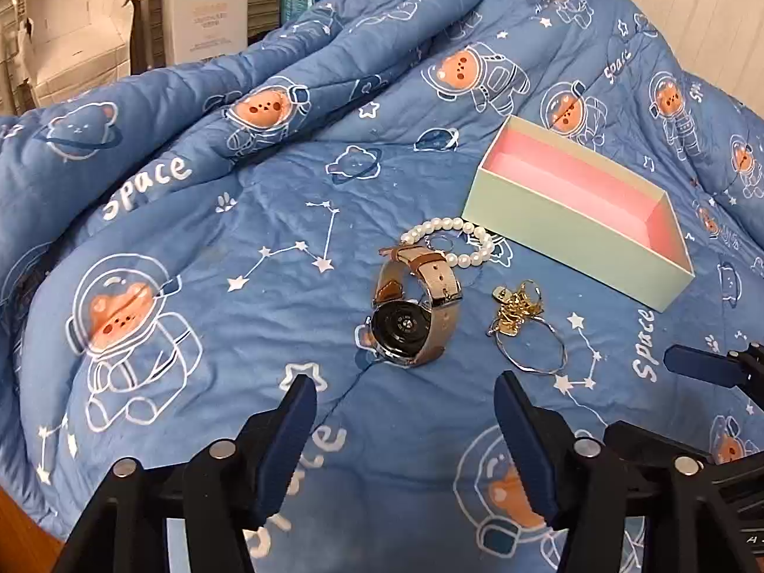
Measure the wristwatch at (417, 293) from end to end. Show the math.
Physical size ≈ 6.5 cm
Opposite edges: (408, 366), (424, 247)
Size in the image = sqrt((424 - 408)^2 + (366 - 247)^2) = 120 px
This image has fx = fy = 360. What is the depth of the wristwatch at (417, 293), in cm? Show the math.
Distance = focal length * physical size / size in the image = 360 * 6.5 / 120 = 19.5 cm
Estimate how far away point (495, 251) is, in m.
0.270
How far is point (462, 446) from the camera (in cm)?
16.3
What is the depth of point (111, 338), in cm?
14.7
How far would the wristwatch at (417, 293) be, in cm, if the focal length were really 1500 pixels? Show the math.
Distance = focal length * physical size / size in the image = 1500 * 6.5 / 120 = 81.2 cm
